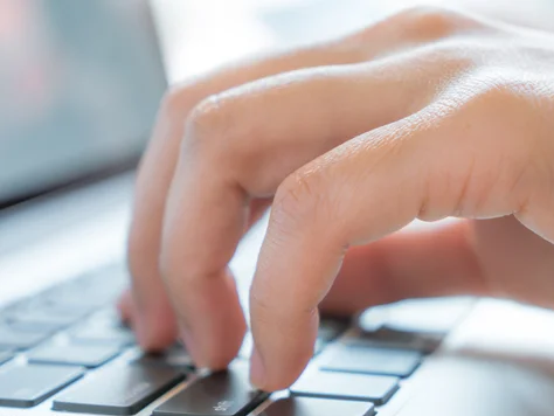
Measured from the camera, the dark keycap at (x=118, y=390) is 19 cm away.
